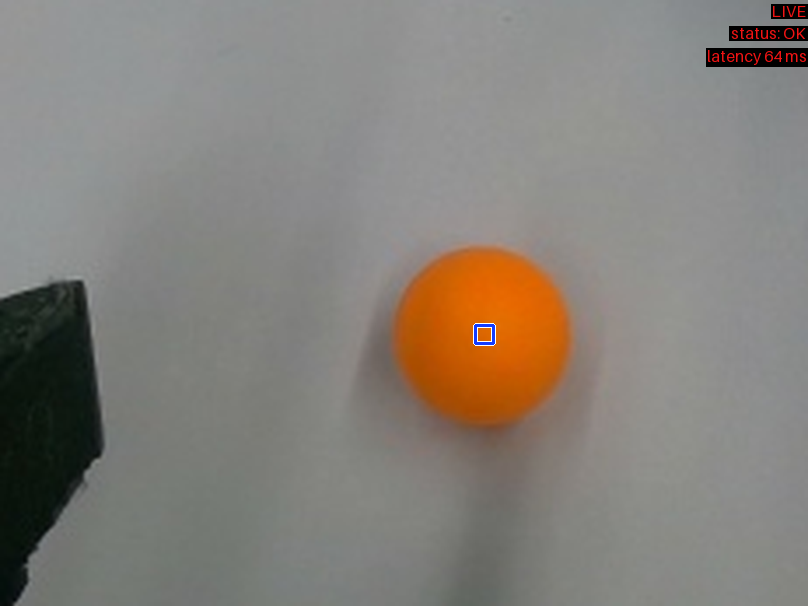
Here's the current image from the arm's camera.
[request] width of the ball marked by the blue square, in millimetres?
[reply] Roughly 39 millimetres.
